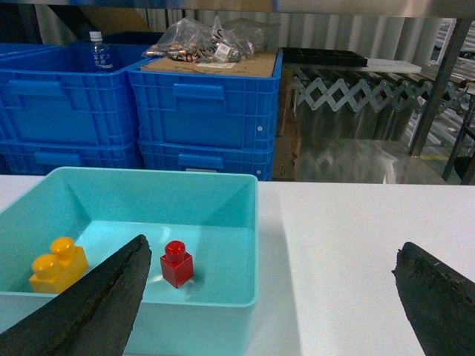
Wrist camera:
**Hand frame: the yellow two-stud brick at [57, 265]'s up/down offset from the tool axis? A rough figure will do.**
Down by 7 inches.

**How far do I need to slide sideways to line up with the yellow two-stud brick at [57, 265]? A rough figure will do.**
Left by 9 inches.

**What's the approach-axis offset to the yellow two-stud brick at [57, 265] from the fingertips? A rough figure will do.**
7 inches.

